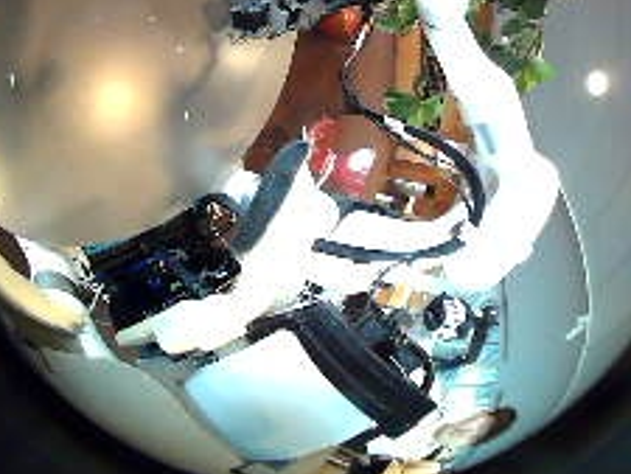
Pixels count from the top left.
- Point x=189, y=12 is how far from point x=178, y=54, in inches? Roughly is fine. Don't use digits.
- three inches
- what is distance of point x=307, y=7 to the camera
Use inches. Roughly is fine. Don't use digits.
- eight inches
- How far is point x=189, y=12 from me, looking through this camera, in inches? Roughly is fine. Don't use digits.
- seven inches
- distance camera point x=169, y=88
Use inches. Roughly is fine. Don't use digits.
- ten inches
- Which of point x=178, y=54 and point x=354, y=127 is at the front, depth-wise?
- point x=178, y=54
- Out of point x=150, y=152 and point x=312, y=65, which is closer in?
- point x=150, y=152
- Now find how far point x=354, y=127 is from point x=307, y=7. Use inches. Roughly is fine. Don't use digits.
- one hundred twenty-nine inches
